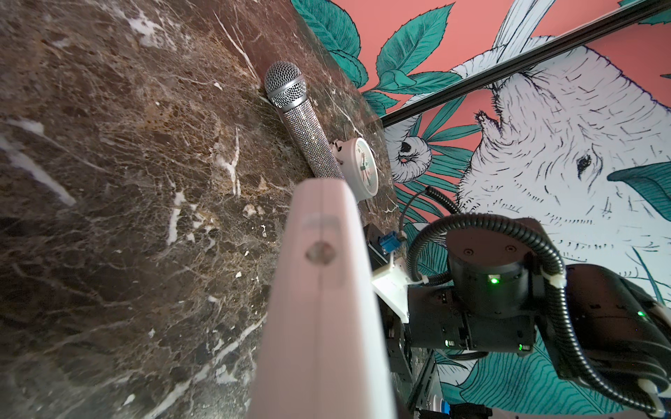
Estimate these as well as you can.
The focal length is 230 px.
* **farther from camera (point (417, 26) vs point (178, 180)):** Point (417, 26)
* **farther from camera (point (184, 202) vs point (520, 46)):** Point (520, 46)
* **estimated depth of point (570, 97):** 0.639 m
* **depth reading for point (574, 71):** 0.644 m
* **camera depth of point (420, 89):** 0.780 m
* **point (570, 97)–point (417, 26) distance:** 0.467 m
